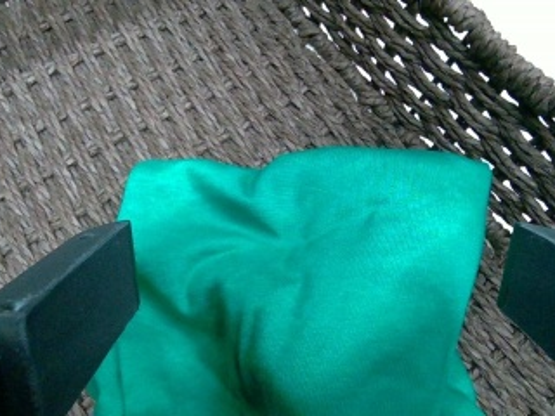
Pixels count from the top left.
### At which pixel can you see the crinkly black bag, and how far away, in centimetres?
I can't spot any crinkly black bag.

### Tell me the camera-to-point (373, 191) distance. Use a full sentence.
Point (373, 191) sits 12.6 centimeters from the camera.

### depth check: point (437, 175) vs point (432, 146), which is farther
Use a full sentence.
Comparing point (437, 175) with point (432, 146), the object at greater depth is point (432, 146).

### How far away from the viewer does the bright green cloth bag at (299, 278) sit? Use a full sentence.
The bright green cloth bag at (299, 278) lies at roughly 11.8 centimeters from the camera.

